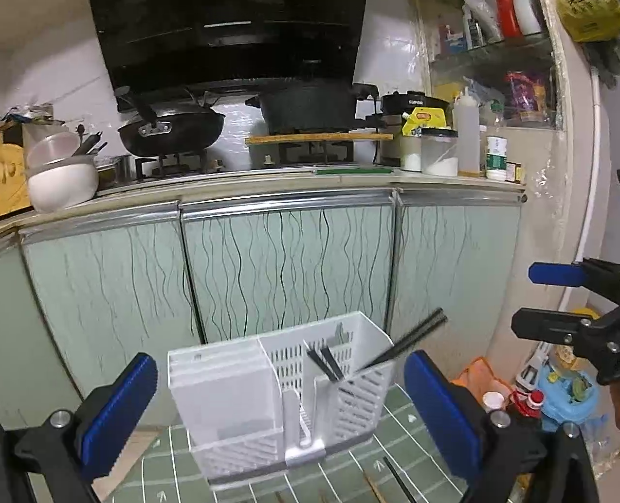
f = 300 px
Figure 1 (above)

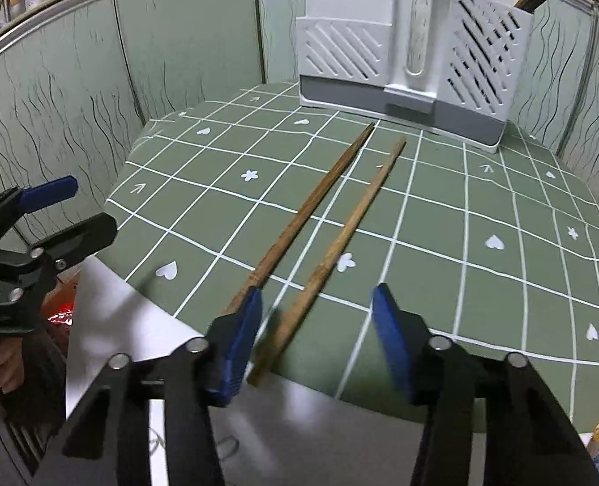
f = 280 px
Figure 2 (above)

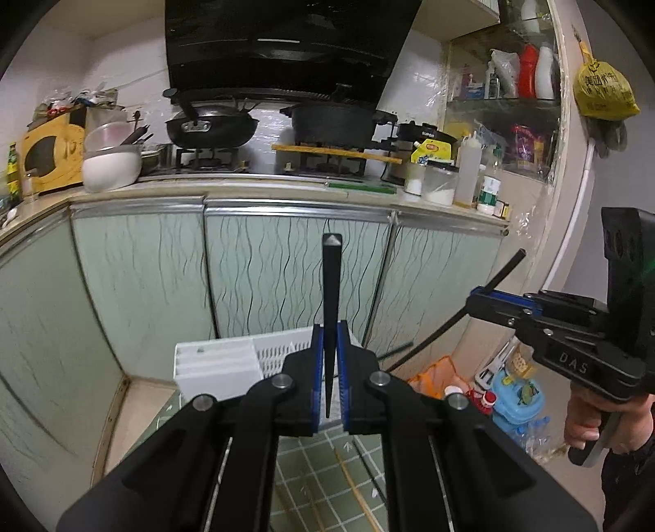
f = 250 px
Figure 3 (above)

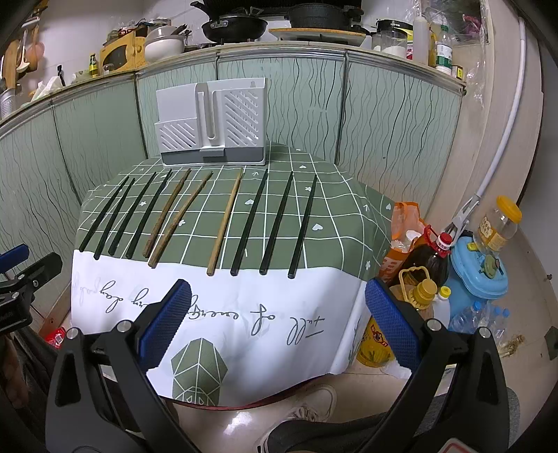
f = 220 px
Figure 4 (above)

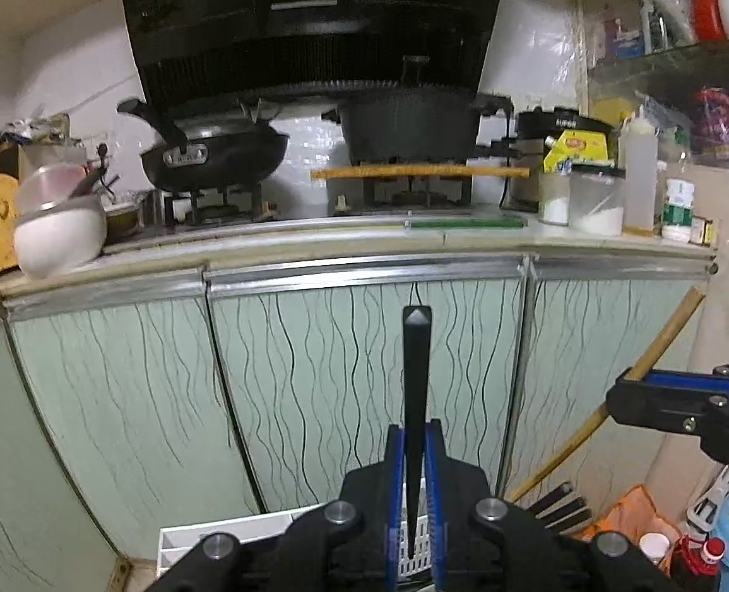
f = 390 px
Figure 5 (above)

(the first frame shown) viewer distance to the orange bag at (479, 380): 718 millimeters.
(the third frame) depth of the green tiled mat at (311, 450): 334 millimeters.
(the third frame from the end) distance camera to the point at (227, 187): 502 millimeters.
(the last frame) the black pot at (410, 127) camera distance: 672 millimeters.
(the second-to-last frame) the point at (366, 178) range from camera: 730 millimeters.
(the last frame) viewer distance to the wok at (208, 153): 624 millimeters.
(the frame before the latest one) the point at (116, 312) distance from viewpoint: 165 millimeters.
